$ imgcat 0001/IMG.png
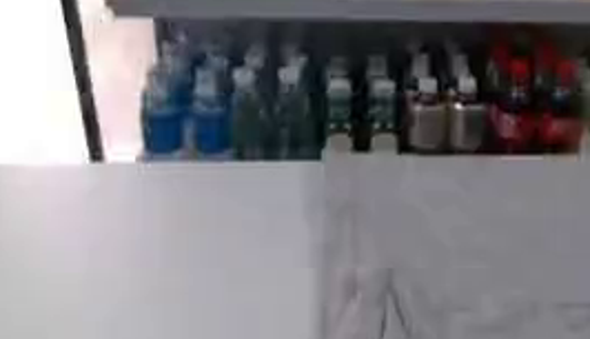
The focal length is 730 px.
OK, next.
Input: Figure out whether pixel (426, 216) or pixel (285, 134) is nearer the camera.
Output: Looks like pixel (426, 216).
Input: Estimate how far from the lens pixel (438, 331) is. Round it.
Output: That's 30 cm.
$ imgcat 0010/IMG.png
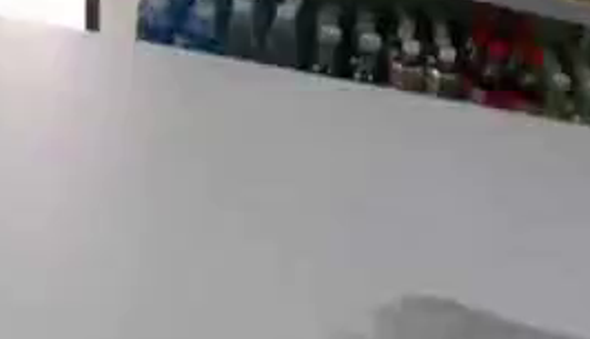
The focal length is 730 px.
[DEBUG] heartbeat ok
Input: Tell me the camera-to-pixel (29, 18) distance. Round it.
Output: 201 cm or so.
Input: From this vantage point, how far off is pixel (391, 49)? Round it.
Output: Pixel (391, 49) sits about 135 cm away.
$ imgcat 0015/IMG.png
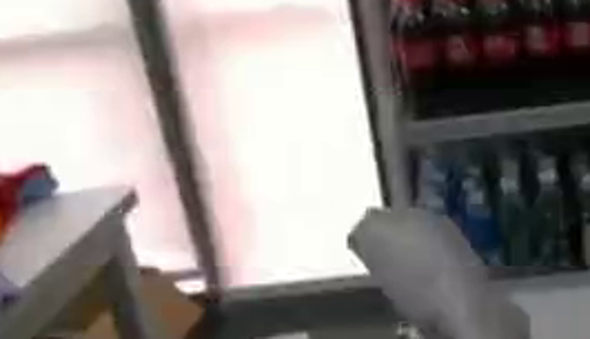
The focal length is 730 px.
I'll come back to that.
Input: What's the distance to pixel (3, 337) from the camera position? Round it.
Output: The depth is 76 cm.
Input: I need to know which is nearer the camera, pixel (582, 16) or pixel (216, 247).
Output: pixel (582, 16)
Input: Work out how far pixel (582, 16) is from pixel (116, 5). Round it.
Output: Just about 127 cm.
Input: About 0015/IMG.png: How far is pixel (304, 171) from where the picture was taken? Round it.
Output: Maybe 207 cm.
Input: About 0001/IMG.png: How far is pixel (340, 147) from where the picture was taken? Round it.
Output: Maybe 124 cm.
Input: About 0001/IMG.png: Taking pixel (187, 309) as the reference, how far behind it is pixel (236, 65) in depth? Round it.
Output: by 103 cm
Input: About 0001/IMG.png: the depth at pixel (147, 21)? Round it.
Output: 152 cm or so.
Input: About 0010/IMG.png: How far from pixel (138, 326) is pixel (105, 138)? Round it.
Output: roughly 15 cm
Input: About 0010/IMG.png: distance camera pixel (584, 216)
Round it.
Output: Estimated at 42 cm.
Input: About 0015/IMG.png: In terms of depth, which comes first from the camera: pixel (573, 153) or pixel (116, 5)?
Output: That would be pixel (573, 153).
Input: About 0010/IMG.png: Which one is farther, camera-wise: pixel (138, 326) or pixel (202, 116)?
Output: Pixel (202, 116), it's more distant.
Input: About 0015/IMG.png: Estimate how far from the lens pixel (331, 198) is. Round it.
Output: It's 208 cm away.
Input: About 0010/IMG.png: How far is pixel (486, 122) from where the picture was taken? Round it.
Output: Roughly 52 cm from the viewpoint.
